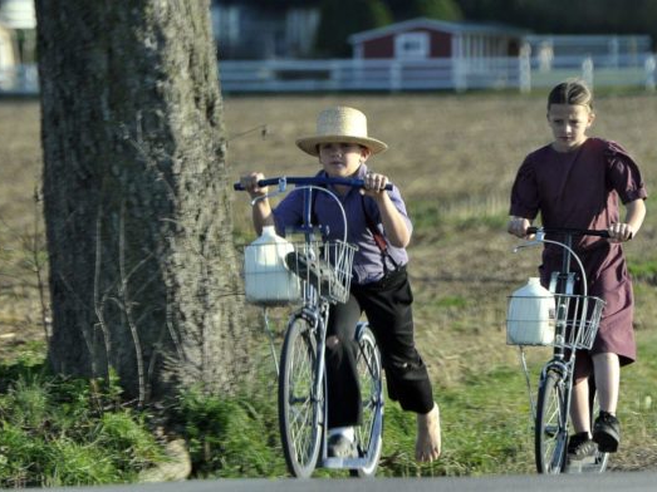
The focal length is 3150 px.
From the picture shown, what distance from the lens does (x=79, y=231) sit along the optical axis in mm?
14504

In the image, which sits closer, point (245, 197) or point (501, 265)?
point (501, 265)

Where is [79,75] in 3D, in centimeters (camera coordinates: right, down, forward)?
(-114, -78, 1437)

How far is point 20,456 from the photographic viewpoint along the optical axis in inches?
526

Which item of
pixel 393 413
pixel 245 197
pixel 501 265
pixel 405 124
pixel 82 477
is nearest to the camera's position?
pixel 82 477

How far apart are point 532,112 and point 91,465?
66234mm

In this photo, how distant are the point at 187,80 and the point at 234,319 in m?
1.18

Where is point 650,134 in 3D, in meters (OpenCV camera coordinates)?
(6.12, -2.12, 59.88)

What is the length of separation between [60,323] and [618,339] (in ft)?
8.59

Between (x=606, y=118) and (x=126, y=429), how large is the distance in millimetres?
56970

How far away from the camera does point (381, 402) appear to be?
14171 millimetres

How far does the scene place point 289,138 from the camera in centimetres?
6247

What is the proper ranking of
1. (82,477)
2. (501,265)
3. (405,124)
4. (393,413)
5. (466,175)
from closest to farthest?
(82,477) < (393,413) < (501,265) < (466,175) < (405,124)

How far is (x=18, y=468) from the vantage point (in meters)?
13.2

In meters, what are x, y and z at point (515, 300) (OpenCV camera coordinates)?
(0.77, 0.23, 12.97)

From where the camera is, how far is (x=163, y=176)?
14.4m

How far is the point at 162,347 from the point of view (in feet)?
47.3

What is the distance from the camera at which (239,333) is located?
49.0 ft

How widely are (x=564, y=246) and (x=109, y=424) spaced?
6.98ft

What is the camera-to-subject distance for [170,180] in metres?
14.4

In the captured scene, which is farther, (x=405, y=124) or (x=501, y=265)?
(x=405, y=124)

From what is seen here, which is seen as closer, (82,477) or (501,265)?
(82,477)

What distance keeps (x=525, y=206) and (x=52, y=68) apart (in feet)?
7.48
